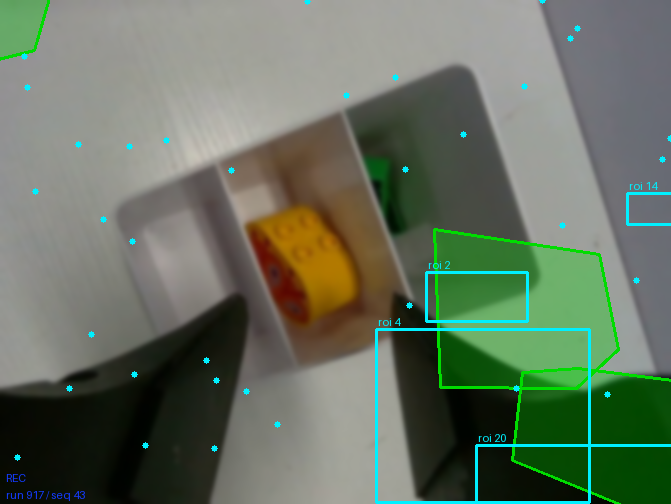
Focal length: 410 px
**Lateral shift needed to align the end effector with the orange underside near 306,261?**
Left: 8 mm.

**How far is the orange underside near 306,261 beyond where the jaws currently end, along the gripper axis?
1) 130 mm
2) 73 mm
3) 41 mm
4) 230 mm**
3

